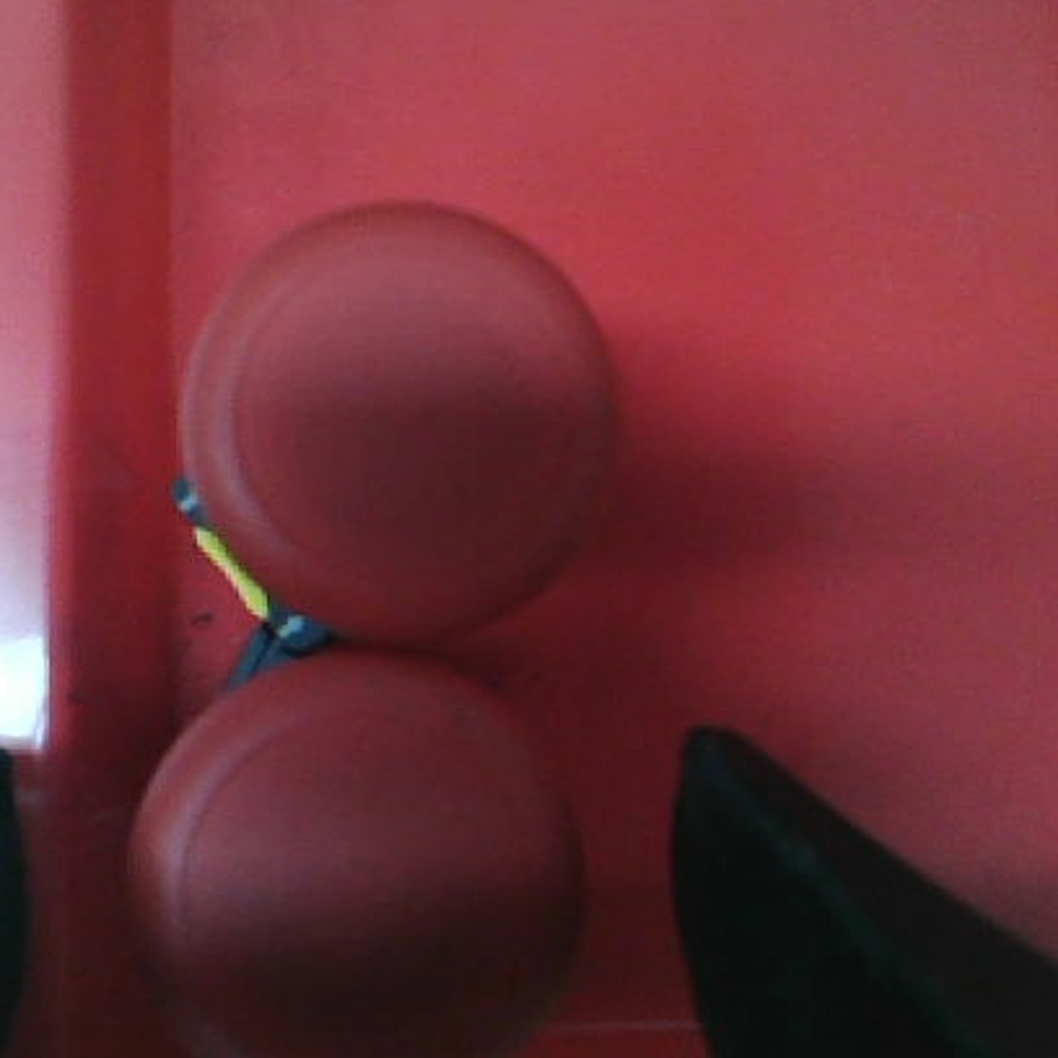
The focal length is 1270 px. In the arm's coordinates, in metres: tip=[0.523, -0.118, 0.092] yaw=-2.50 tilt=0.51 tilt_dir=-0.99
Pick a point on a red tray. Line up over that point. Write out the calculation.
Red tray: at (875, 289)
Going straight down, the gripper lands at: (376, 841)
Offset right in the image ≈ 0.078 m
Offset up in the image ≈ 0.071 m
Image right, in the arm's axes = (cos(yaw), sin(yaw)) = (cos(-2.50), sin(-2.50)) = (-0.801, -0.598)
Image up, in the arm's axes = (-sin(yaw), cos(yaw)) = (0.598, -0.801)
Move = offset right × image right + offset up × image up = 0.078 × (-0.801, -0.598) + 0.071 × (0.598, -0.801) = (-0.020, -0.104) m
Target = tip + move = (0.523, -0.118) + (-0.020, -0.104) = (0.503, -0.222) m
Length of the move = √((-0.020)² + (-0.104)²) = 0.106 m
Lined up before the move (within 0.02 m)? 0.106 ≥ 0.02, so no
